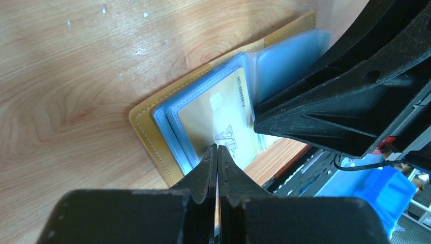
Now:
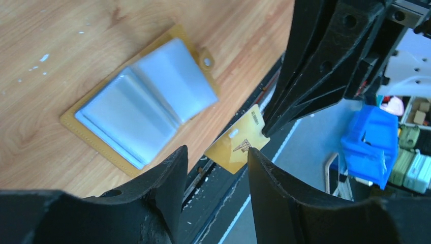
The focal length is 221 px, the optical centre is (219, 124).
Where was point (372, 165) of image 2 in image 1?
hidden
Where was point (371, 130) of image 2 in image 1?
[386, 194]
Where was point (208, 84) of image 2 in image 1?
hidden
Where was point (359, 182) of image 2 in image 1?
hidden
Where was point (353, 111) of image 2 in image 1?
[374, 168]
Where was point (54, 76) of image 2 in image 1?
[156, 26]
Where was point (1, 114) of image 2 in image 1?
[50, 62]
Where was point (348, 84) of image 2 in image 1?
moved
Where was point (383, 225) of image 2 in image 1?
on the gripper
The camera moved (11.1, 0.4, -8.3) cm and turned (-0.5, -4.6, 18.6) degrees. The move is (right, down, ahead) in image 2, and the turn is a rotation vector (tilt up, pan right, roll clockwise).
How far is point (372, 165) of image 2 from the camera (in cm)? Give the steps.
In image 1: hidden, so can't triangulate
Depth by eye ≈ 68.4 cm
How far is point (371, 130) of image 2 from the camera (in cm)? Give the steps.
In image 1: (386, 194)
Lens distortion: small
Without the rotation = (386, 194) rotated by (0.5, 4.6, -18.6) degrees = (430, 133)
Disparity in x = 430 − 371 = 59 px
Pixels from centre = 430 − 219 = 211 px
Depth = (focal length × move right − pixels from centre × move ahead) / disparity = (221 × 11.1 − 211 × (-8.3)) / 59 = (2453.1 − (-1751.3)) / 59 = 4204.4 / 59 = 71.3 cm
